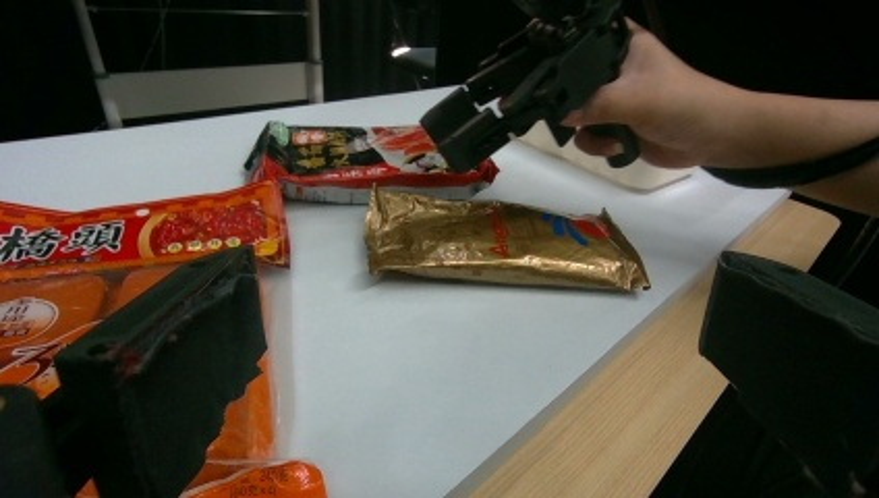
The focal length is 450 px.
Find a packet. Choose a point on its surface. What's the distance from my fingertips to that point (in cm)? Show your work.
Where the fingertips would meet: pixel (480, 275), depth ≈ 11.2 cm
Packet: pixel (479, 241), depth ≈ 30.1 cm
Ahead = object depth - fingertip depth = 30.1 - 11.2 = 18.9 cm
Right of the fingertips ≈ 1.8 cm
Down from the fingertips ≈ -1.1 cm
Straight-line distance = sqrt(ahead^2 + right^2 + down^2) = sqrt(18.9^2 + 1.8^2 + (-1.1)^2) = 19.0 cm
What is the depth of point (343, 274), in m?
0.294
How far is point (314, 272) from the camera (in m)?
0.292
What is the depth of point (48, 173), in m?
0.367
